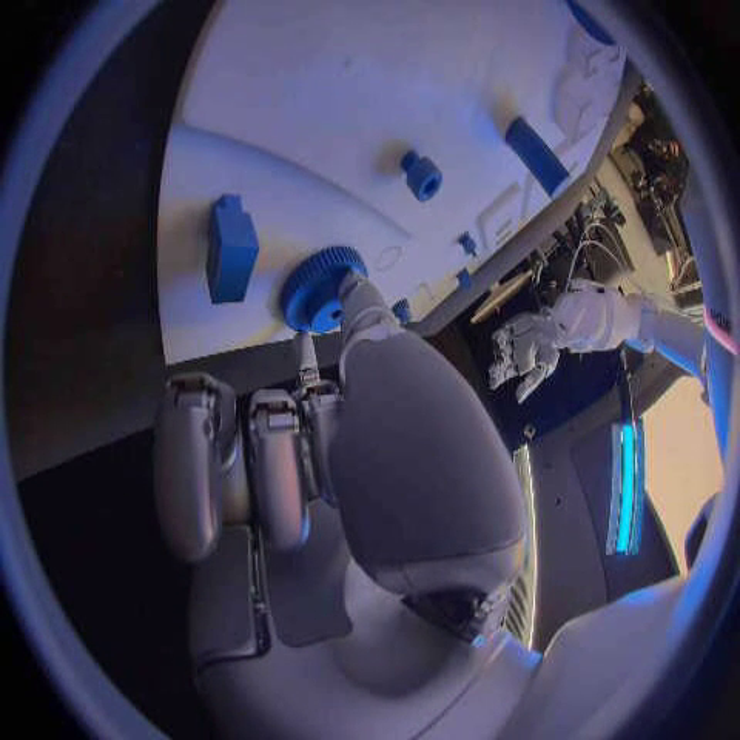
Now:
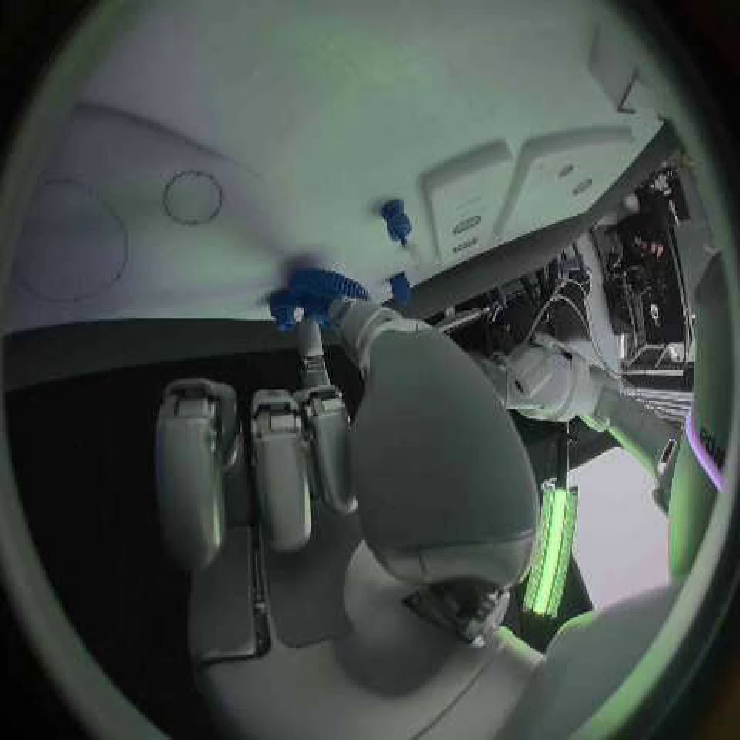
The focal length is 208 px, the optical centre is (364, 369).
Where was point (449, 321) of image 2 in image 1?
[497, 294]
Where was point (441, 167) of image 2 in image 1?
[487, 208]
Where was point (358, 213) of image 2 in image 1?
[448, 245]
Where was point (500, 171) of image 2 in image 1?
[517, 195]
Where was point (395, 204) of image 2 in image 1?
[466, 234]
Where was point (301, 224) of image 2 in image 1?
[422, 259]
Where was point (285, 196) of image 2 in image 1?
[421, 248]
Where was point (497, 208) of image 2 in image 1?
[519, 210]
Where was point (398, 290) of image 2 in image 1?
[465, 282]
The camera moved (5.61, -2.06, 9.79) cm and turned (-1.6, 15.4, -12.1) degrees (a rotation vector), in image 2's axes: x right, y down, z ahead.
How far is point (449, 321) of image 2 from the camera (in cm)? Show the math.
In image 1: (497, 294)
Lens distortion: too large to triangulate
Depth by eye: about 152.1 cm
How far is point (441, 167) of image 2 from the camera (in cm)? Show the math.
In image 1: (487, 208)
Lens distortion: too large to triangulate
Depth by eye: about 8.6 cm
